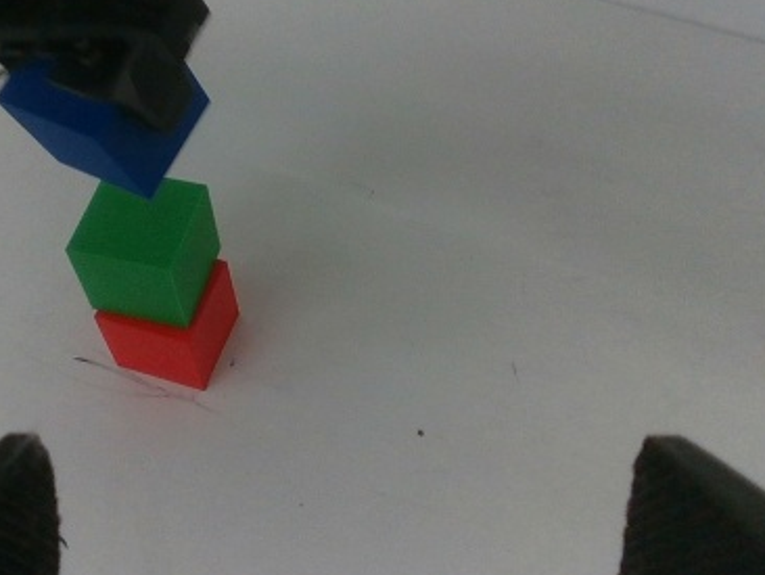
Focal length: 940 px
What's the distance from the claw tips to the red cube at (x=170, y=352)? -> 34.4 centimeters
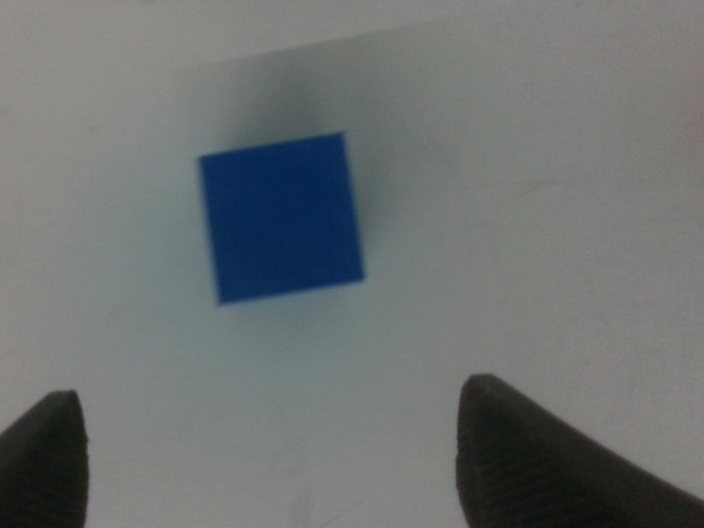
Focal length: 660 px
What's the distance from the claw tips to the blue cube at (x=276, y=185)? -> 9.9 centimeters
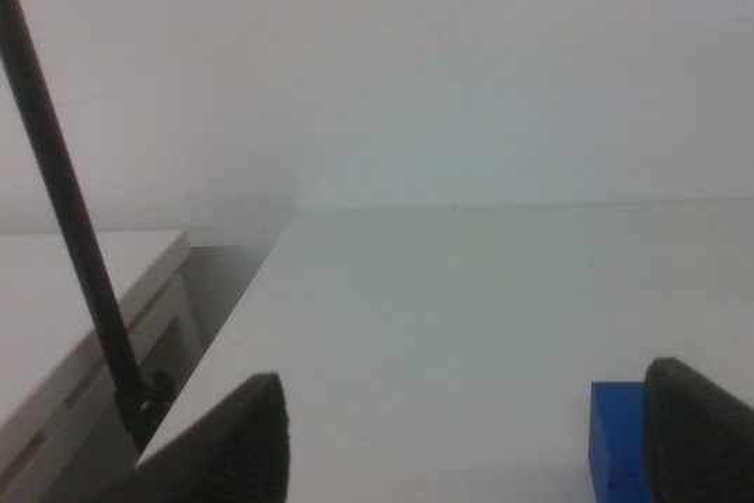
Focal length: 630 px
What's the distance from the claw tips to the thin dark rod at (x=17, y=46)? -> 38.6 centimeters
